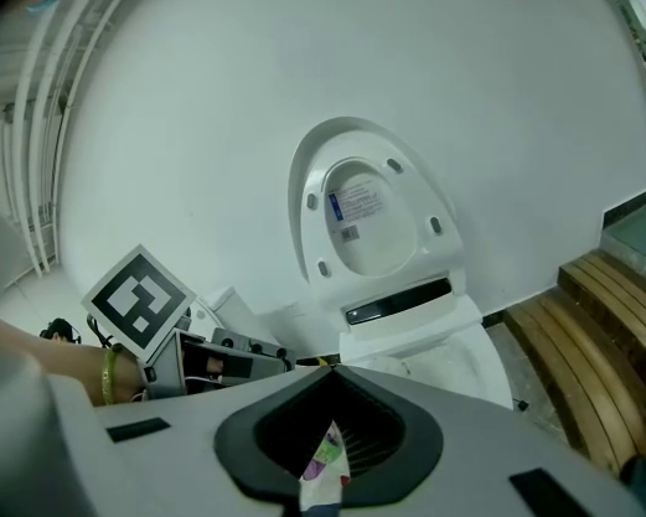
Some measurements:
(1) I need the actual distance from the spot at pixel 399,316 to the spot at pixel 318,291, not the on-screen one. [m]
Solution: 0.229 m or so.
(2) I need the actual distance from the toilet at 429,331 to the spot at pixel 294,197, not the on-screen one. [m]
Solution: 0.514 m or so.
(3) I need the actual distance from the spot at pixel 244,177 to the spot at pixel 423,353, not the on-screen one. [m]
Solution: 0.858 m or so.
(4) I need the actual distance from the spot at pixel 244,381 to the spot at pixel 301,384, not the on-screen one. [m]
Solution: 0.106 m or so.
